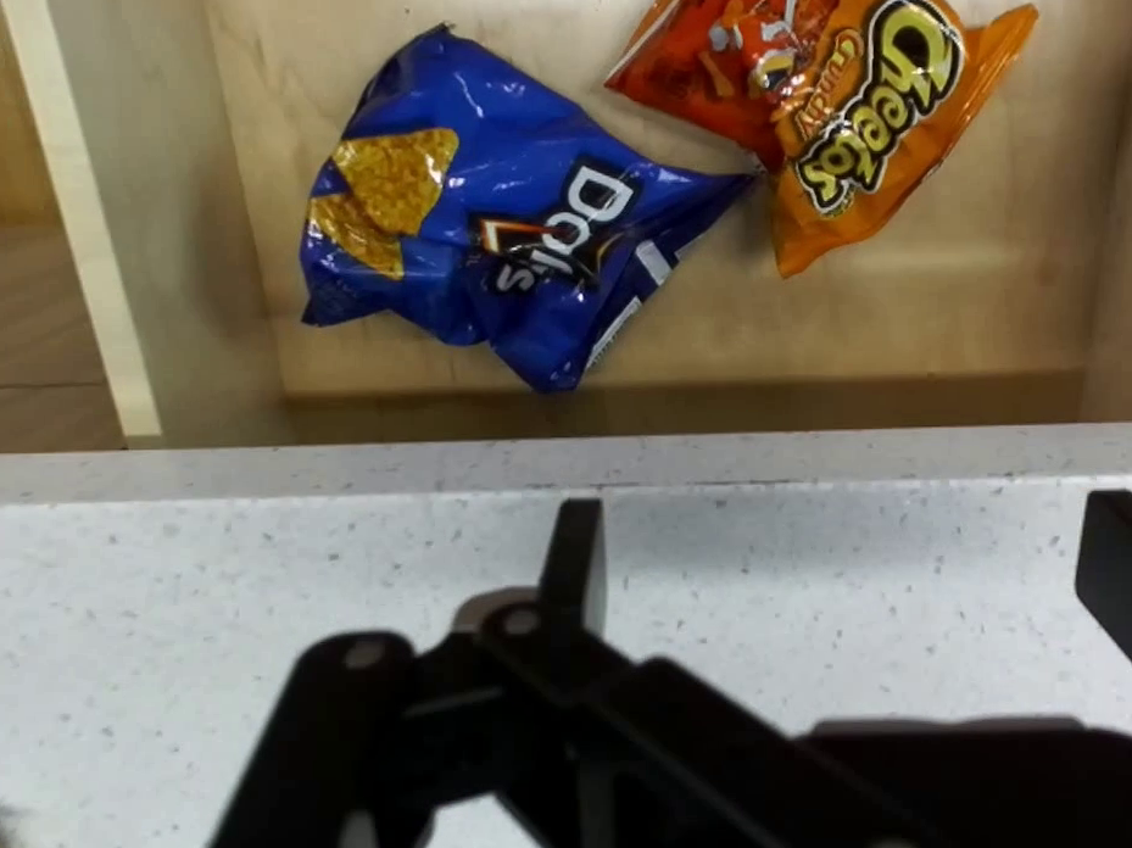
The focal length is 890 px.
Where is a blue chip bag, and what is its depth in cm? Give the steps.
Position in the image: (497, 227)
Edge pixels: (334, 153), (640, 304)
Size in pixels = √((640 - 334)² + (304 - 153)²) = 341 px
Actual size ≈ 11.6 cm
Distance from the camera = focal length · actual size / size in pixels = 890 · 11.6 / 341 = 30.3 cm
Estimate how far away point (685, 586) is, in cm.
24.0
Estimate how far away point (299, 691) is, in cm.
9.9
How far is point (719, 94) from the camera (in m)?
0.295
